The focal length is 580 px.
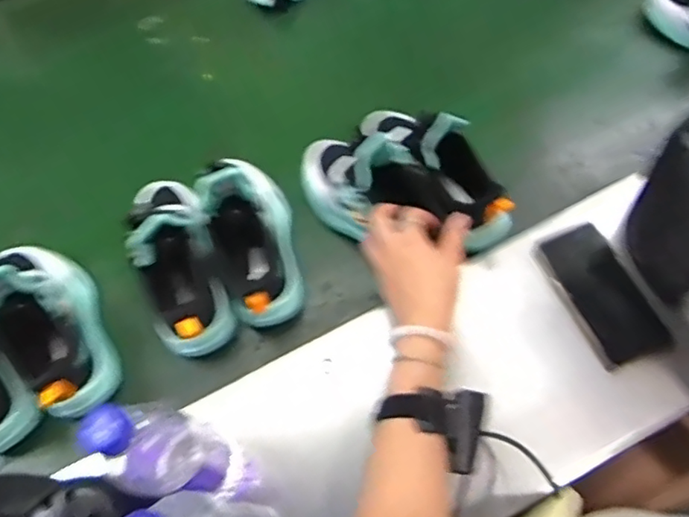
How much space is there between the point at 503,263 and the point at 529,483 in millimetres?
246

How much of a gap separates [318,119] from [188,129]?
22.8 cm

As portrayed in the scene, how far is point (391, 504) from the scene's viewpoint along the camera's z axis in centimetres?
44.7

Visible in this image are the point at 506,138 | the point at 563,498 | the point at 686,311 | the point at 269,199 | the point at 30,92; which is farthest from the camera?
the point at 30,92

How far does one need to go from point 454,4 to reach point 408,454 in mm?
702

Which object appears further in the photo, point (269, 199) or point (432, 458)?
point (269, 199)

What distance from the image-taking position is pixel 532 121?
2.794ft

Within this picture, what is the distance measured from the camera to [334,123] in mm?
1016

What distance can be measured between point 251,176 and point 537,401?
42.4cm

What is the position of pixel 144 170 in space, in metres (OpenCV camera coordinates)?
(-0.346, -0.152, 1.031)

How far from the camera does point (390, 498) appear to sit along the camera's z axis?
0.45 meters

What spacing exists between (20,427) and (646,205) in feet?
2.32

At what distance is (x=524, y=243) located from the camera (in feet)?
2.16

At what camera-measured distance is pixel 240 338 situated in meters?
0.66

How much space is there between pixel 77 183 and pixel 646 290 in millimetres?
877

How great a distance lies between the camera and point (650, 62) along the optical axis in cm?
82.7

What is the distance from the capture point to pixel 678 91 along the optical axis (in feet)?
2.73

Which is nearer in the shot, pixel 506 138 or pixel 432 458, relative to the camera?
pixel 432 458

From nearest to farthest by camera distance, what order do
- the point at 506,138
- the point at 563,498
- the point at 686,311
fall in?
1. the point at 563,498
2. the point at 686,311
3. the point at 506,138

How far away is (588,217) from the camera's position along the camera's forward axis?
0.67 m

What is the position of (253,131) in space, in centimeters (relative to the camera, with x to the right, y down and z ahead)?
(-16.0, -22.6, 104.1)

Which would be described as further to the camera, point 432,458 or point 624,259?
point 624,259

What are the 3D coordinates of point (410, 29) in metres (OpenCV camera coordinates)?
(0.105, -0.366, 0.918)
